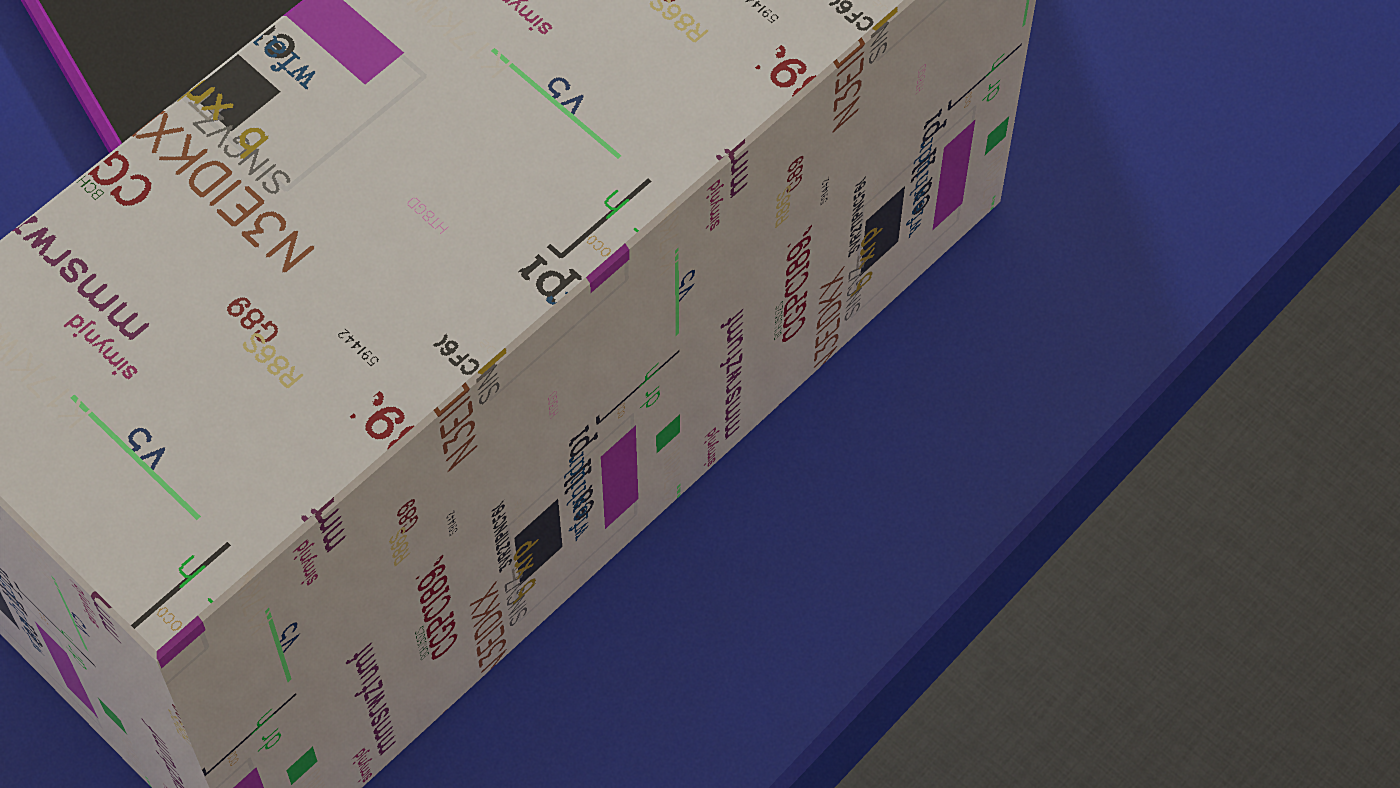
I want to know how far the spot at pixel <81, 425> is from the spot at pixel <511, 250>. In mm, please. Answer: ~62 millimetres.
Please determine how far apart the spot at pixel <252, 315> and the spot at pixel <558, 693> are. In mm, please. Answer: ~104 millimetres.
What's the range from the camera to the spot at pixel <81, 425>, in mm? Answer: ~400 millimetres.
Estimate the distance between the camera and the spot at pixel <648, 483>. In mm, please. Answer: ~483 millimetres.
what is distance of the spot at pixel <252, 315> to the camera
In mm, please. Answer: ~407 millimetres.
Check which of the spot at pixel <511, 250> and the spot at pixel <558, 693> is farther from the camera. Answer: The spot at pixel <558, 693>.
